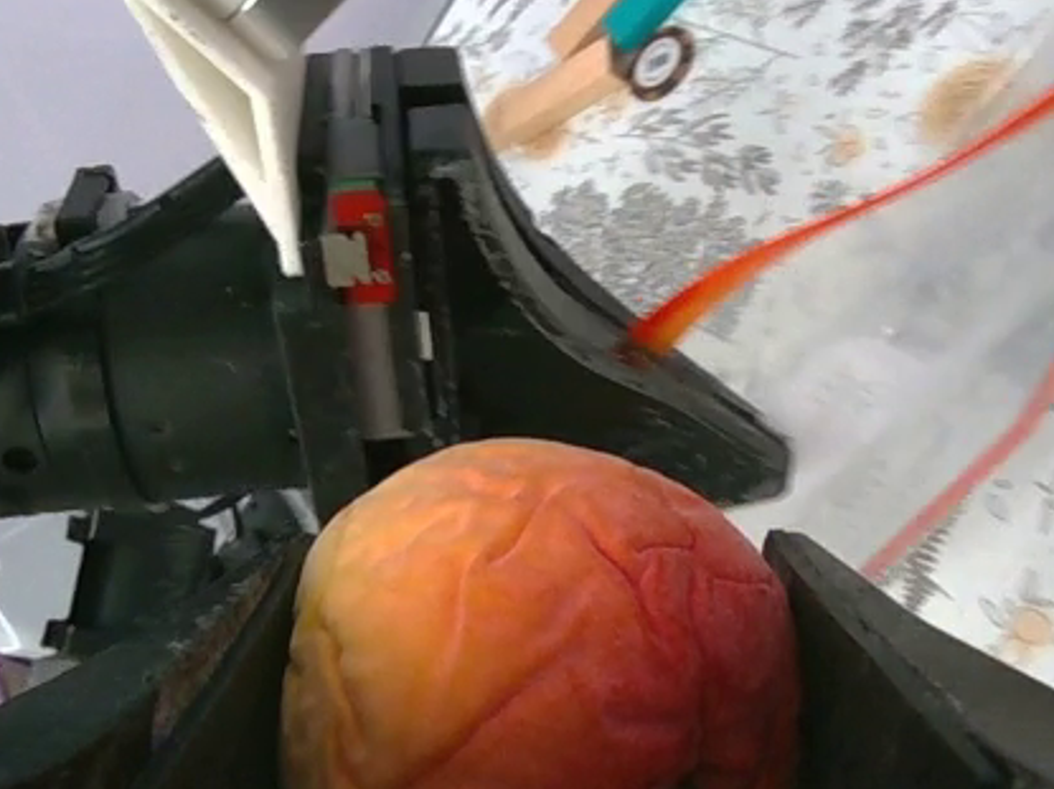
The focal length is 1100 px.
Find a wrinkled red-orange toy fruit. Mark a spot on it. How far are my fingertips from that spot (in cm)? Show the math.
Where the fingertips would meet: pixel (545, 551), depth ≈ 14.9 cm
Wrinkled red-orange toy fruit: pixel (537, 731), depth ≈ 10.3 cm
Forward = object depth − fingertip depth = 10.3 − 14.9 = -4.6 cm
Right of the fingertips ≈ -0.1 cm
Down from the fingertips ≈ 1.1 cm
Total distance = √(forward² + right² + down²) = √((-4.6)² + (-0.1)² + 1.1²) = 4.7 cm
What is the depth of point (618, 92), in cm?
55.9
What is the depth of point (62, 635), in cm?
47.7
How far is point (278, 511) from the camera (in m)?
0.598
